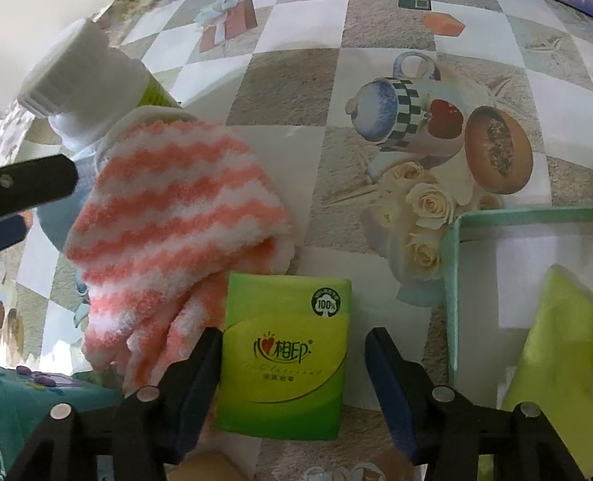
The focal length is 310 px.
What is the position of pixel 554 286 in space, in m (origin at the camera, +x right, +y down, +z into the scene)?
(0.108, 0.018, 0.097)

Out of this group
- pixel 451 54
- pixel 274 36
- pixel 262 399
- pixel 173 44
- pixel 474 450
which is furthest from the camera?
pixel 173 44

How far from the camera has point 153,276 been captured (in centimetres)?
11.6

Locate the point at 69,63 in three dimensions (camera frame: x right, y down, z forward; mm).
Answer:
(-92, -74, 87)

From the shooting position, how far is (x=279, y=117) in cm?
16.5

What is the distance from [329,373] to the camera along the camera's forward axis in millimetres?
99

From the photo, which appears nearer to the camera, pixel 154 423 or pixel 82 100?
pixel 154 423

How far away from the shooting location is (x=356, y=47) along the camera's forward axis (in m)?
0.167

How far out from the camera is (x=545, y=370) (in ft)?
0.255

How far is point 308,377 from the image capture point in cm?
9.9

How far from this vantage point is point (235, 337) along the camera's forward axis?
10.4cm

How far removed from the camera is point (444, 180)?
0.433 feet

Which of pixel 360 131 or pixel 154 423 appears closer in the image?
pixel 154 423

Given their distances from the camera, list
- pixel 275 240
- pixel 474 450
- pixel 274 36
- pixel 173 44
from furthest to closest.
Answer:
pixel 173 44
pixel 274 36
pixel 275 240
pixel 474 450

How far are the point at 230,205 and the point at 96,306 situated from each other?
0.086m

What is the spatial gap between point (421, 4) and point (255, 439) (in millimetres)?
290

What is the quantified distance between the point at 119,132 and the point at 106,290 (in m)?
0.071

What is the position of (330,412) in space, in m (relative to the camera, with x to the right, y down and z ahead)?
(0.012, 0.059, 0.096)

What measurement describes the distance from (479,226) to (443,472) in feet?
0.288

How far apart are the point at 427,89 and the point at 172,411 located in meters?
0.182

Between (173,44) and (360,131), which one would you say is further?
(173,44)

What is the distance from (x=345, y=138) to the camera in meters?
0.151

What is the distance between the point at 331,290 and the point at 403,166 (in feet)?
0.239
